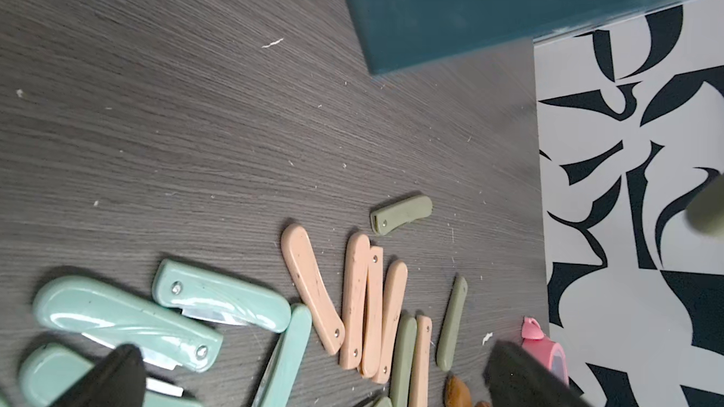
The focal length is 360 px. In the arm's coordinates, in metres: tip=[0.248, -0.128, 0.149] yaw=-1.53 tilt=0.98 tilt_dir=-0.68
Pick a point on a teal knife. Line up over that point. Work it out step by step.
Teal knife: at (84, 305)
Where the gripper would land: (134, 306)
Offset right in the image ≈ -0.022 m
Offset up in the image ≈ 0.003 m
Image right, in the arm's axes = (cos(yaw), sin(yaw)) = (cos(-1.53), sin(-1.53)) = (0.041, -0.999)
Image up, in the arm's axes = (-sin(yaw), cos(yaw)) = (0.999, 0.041)
Move = offset right · image right + offset up · image up = -0.022 · (0.041, -0.999) + 0.003 · (0.999, 0.041) = (0.002, 0.022) m
New position = tip + move = (0.248, -0.128) + (0.002, 0.022) = (0.250, -0.106) m
Distance to move = √(0.002² + 0.022²) = 0.022 m
Lined up already (within 0.02 m)? 0.022 ≥ 0.02, so no
